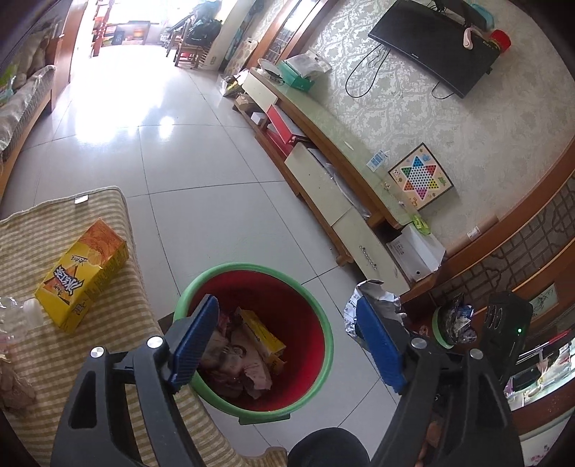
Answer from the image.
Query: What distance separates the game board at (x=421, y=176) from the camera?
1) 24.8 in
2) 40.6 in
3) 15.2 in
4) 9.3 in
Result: 2
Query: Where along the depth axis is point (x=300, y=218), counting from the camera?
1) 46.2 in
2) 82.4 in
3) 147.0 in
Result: 1
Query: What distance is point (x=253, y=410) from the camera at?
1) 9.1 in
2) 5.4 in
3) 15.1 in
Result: 1
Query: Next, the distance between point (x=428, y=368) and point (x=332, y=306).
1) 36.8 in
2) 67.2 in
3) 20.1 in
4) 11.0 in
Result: 1
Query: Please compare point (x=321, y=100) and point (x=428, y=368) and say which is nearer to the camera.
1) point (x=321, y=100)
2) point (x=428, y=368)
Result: 2
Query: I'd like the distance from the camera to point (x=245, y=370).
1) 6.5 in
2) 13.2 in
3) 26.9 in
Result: 2
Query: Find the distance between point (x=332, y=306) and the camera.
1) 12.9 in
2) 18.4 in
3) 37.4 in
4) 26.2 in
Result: 3
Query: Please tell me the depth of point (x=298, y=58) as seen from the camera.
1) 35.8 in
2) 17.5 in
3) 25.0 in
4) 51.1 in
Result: 4
